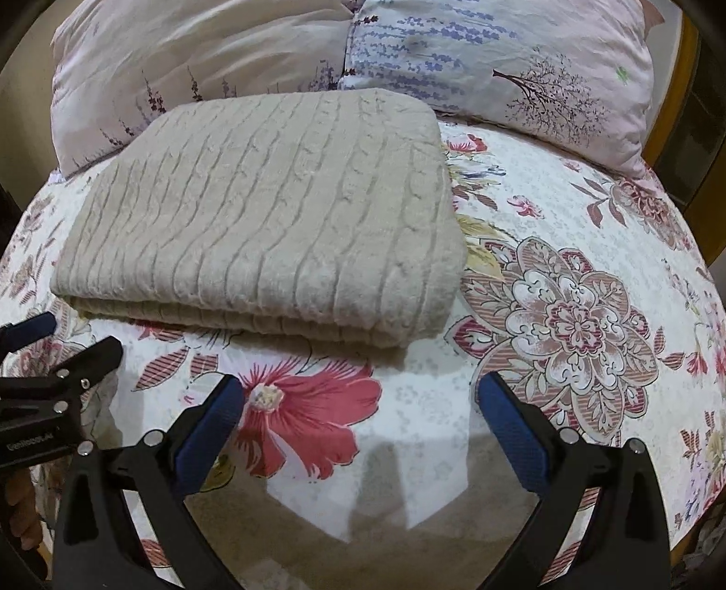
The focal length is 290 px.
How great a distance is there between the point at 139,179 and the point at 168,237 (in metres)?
0.065

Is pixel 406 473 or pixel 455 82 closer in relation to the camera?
pixel 406 473

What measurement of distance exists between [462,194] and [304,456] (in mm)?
178

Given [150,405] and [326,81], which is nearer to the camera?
[150,405]

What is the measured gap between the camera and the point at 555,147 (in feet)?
0.772

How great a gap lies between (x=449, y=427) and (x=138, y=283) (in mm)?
145

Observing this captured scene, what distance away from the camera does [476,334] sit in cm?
12.2

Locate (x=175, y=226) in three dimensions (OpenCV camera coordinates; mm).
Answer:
(-86, -32, 108)

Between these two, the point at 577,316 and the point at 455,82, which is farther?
the point at 455,82

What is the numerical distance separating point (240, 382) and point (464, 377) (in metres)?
0.091

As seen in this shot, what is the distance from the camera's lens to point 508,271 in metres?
0.141

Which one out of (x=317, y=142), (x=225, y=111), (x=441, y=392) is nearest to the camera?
(x=441, y=392)

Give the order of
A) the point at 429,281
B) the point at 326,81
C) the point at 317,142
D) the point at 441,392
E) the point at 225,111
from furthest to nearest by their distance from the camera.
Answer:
the point at 326,81 → the point at 225,111 → the point at 317,142 → the point at 441,392 → the point at 429,281

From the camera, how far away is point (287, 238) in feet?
0.325

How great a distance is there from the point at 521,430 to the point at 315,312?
0.077 meters

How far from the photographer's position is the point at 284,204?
0.110 metres

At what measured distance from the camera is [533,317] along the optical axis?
12.5 cm

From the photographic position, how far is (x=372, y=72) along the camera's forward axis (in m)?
0.218

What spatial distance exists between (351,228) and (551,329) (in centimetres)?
10.9

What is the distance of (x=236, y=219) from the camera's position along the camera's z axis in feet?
0.353

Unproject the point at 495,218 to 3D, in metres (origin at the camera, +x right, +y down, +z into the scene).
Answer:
(0.085, -0.049, 0.166)

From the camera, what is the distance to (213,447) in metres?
0.076

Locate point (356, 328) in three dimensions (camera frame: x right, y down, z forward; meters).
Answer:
(-0.002, 0.012, 0.105)
